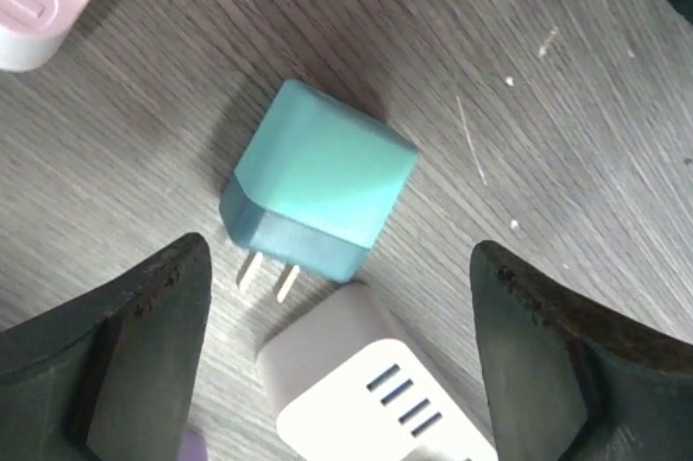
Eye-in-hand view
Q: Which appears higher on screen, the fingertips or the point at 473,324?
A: the fingertips
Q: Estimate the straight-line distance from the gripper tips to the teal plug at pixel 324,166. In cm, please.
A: 2.4 cm
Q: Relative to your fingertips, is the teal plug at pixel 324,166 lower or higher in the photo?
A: higher
